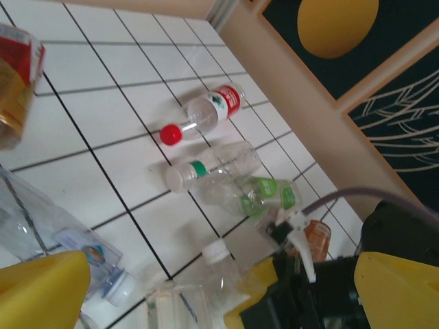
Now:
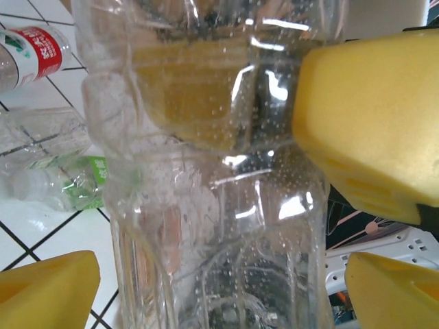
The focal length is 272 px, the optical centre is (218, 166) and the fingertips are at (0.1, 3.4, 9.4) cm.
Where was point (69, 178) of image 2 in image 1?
[243, 193]
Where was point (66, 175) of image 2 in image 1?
[241, 191]
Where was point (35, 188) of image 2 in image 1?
[227, 196]
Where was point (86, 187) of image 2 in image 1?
[256, 200]
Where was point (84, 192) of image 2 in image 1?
[255, 203]
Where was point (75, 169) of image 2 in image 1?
[248, 186]
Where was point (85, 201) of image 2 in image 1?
[254, 209]
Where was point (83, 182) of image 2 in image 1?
[254, 196]
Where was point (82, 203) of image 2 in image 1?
[252, 211]
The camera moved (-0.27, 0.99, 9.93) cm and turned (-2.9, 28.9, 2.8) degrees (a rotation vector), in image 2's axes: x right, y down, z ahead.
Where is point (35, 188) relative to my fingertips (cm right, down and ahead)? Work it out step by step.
Match in image 1: (227, 196)
Lens distortion: small
Without the rotation = (227, 196) rotated by (2.9, -28.9, -2.8) degrees = (81, 188)
Parallax in x = 81 - 35 = 46 px
Pixels from centre = 81 - 218 = -137 px
Depth = (focal length × move right - pixels from centre × move ahead) / parallax = (272 × (-0.27) - (-137) × 9.93) / 46 = (-73.44 - (-1360.41)) / 46 = 1286.97 / 46 = 28.0 cm
Right of the camera ≈ -19.1 cm
Down from the camera ≈ 2.4 cm
Offset = (right, down, depth) - fingertips = (-19.1, 2.4, 28.0) - (0.1, 3.4, 9.4) = (-19.2, -1.0, 18.6) cm
Between the fingers? no
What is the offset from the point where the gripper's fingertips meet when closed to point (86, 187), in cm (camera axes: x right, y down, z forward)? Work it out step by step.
Match in image 1: (256, 200)
Lens distortion: small, but there's too little parallax to triangulate reliably
Depth by eye ≈ 30.0 cm
Right of the camera ≈ -14.7 cm
Down from the camera ≈ 2.4 cm
Offset = (right, down, depth) - fingertips = (-14.7, 2.4, 30.0) - (0.1, 3.4, 9.4) = (-14.8, -1.0, 20.6) cm
Between the fingers? no
